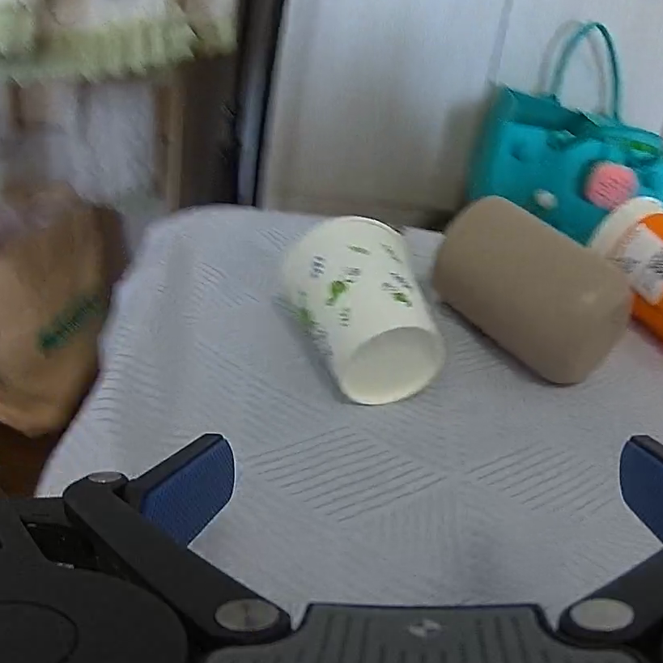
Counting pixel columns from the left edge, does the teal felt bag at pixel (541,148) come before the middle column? no
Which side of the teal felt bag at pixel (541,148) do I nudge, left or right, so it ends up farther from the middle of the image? left
